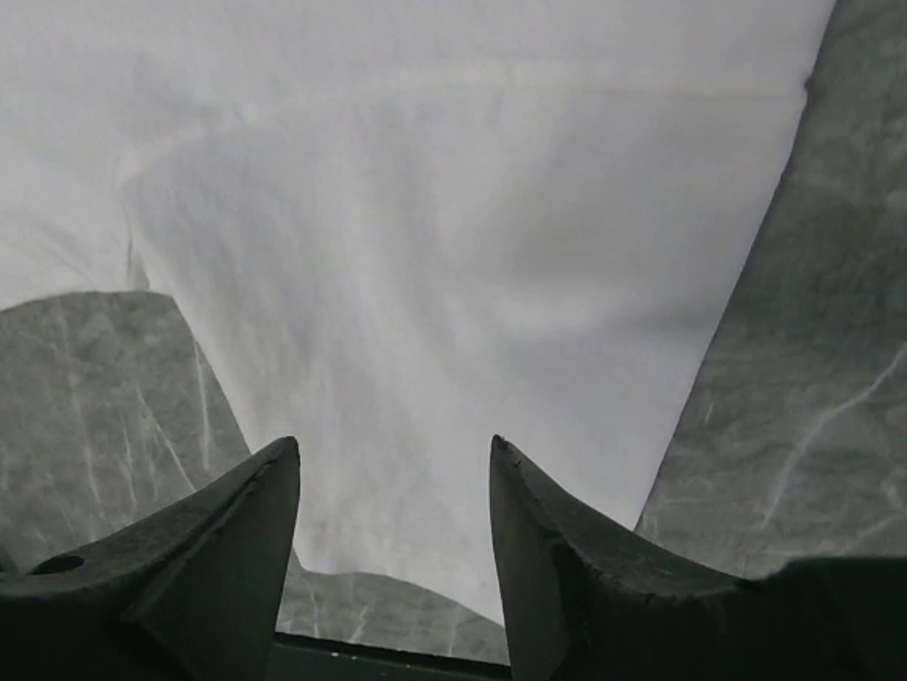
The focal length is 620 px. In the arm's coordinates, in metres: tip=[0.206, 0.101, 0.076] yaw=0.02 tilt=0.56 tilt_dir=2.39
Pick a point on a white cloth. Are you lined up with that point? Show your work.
White cloth: at (435, 225)
Where the gripper would land: (484, 344)
Gap right in the picture ≈ -0.017 m
Gap up in the picture ≈ 0.037 m
Picture right, in the arm's axes = (cos(yaw), sin(yaw)) = (cos(0.02), sin(0.02)) = (1.000, 0.020)
Picture up, in the arm's axes = (-sin(yaw), cos(yaw)) = (-0.020, 1.000)
Move = gap right × picture right + gap up × picture up = -0.017 × (1.000, 0.020) + 0.037 × (-0.020, 1.000) = (-0.018, 0.037) m
New position = tip + move = (0.206, 0.101) + (-0.018, 0.037) = (0.188, 0.138) m
Distance to move = √((-0.018)² + 0.037²) = 0.041 m
Lined up (within 0.02 m)? 0.041 ≥ 0.02, so no
